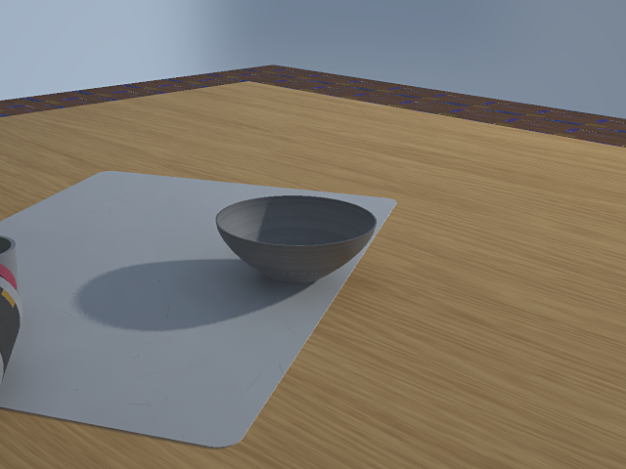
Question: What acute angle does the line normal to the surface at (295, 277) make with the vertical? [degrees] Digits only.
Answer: 39

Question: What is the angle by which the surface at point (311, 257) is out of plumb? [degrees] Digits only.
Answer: 28

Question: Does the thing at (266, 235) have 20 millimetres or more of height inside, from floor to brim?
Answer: Yep

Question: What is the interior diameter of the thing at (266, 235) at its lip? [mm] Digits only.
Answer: 100

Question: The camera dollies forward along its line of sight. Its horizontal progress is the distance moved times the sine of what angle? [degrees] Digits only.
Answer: 71

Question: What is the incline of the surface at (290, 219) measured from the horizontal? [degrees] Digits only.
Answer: 52

